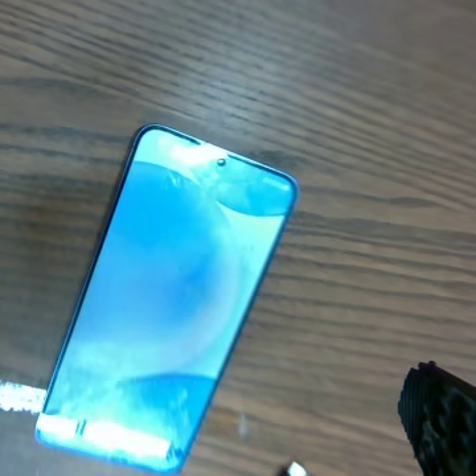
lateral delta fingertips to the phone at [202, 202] Right 1.1 cm.
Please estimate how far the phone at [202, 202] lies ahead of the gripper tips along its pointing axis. ~10.2 cm.
